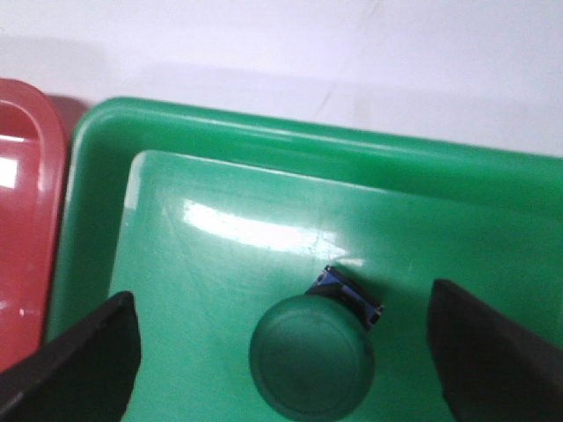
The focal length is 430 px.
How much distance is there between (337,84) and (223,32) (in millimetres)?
67

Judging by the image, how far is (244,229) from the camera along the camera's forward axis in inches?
8.55

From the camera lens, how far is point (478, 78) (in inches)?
7.70

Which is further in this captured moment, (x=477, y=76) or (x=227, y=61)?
(x=227, y=61)

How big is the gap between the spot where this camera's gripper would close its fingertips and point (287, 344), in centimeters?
1.9

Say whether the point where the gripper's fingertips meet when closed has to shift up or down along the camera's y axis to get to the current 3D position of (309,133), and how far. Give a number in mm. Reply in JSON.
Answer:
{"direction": "up", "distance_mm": 61}

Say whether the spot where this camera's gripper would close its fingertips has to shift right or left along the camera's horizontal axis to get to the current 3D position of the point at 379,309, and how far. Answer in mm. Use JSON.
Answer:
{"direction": "right", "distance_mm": 42}

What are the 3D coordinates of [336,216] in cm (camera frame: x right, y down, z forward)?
(2.8, 0.8, 20.8)

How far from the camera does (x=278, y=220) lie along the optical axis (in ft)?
0.70

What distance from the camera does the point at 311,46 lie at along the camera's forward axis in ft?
0.70

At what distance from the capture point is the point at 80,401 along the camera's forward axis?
0.08 metres

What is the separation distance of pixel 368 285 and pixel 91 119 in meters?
0.15

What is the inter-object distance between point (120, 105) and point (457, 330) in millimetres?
174

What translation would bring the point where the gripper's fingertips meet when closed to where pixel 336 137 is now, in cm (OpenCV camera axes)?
(2.1, -5.9, 6.6)

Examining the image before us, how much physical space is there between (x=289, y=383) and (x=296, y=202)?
0.10m

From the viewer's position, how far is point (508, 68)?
0.19 m

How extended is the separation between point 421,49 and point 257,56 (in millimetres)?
79

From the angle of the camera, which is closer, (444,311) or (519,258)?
(444,311)

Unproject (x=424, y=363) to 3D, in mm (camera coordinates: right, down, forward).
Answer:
(65, 73, 196)

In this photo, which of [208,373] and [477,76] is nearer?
[477,76]

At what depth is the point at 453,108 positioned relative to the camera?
0.648 feet

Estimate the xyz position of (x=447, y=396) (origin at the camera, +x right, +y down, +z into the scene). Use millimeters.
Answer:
(41, 48, 107)

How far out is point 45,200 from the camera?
0.20 metres

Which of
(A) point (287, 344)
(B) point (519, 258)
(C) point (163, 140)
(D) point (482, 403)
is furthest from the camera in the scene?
(C) point (163, 140)

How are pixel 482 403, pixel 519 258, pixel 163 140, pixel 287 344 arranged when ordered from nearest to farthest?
pixel 482 403 < pixel 287 344 < pixel 519 258 < pixel 163 140

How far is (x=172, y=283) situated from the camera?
0.733 feet
